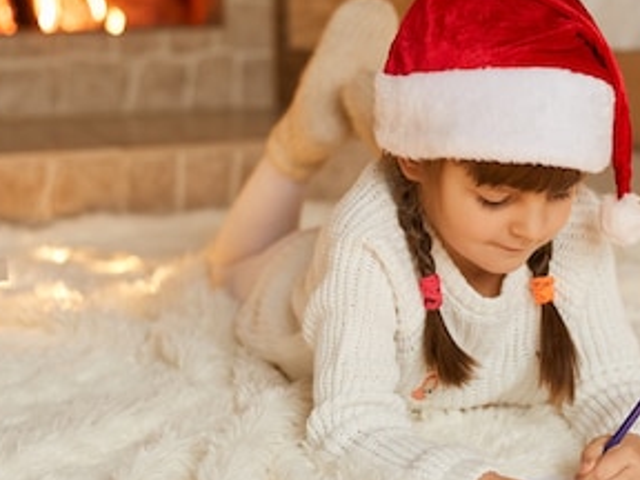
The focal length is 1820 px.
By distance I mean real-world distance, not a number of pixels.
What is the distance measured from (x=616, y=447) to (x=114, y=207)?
1.47 metres

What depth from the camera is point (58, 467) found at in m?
1.59

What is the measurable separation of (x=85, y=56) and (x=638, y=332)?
147cm

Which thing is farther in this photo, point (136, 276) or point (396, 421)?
point (136, 276)

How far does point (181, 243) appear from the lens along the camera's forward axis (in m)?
2.54

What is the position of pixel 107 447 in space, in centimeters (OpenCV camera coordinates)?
(-19, 18, 164)

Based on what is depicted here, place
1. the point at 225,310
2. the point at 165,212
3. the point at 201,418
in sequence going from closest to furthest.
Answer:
the point at 201,418, the point at 225,310, the point at 165,212

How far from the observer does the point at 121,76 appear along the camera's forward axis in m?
3.20

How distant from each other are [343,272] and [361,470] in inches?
7.2

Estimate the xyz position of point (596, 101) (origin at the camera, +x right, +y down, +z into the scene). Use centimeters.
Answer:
(22, -11, 142)

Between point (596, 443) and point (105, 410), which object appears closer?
point (596, 443)

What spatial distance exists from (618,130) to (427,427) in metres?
0.35

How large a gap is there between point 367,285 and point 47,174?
1.30m

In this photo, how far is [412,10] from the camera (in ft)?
4.97

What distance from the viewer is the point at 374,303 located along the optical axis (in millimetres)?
1524

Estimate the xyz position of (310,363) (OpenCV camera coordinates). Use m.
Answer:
(-0.01, 0.12, 1.76)

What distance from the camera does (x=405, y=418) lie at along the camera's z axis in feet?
4.94

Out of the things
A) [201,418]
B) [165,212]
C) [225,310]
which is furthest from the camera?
[165,212]

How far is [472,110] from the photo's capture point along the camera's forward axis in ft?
4.61

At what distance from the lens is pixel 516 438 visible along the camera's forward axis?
5.29 feet

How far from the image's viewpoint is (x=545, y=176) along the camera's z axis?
1429mm

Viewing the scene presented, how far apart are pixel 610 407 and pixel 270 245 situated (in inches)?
25.4

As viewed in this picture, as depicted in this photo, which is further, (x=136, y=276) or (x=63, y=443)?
(x=136, y=276)
